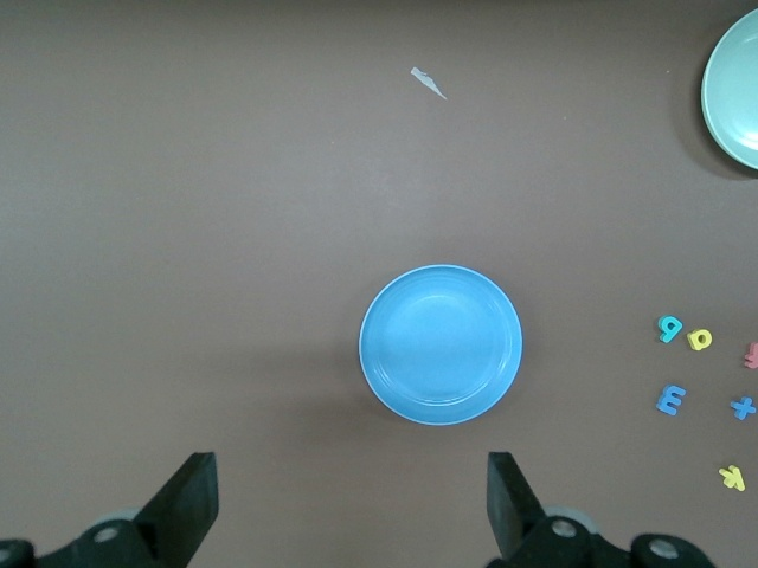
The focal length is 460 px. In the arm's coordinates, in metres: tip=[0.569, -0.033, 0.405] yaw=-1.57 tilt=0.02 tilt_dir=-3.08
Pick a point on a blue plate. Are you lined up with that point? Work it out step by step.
Blue plate: at (438, 344)
Where the gripper would land: (374, 307)
Offset right in the image ≈ 0.080 m
Offset up in the image ≈ -0.051 m
Image right, in the arm's axes = (cos(yaw), sin(yaw)) = (cos(-1.57), sin(-1.57)) = (0.001, -1.000)
Image up, in the arm's axes = (-sin(yaw), cos(yaw)) = (1.000, 0.001)
Move = offset right × image right + offset up × image up = 0.080 × (0.001, -1.000) + (-0.051) × (1.000, 0.001) = (-0.051, -0.080) m
Goal = tip + move = (0.569, -0.033) + (-0.051, -0.080) = (0.518, -0.113) m
Distance to move = √((-0.051)² + (-0.080)²) = 0.095 m
Lined up (within 0.02 m)? 0.095 ≥ 0.02, so no
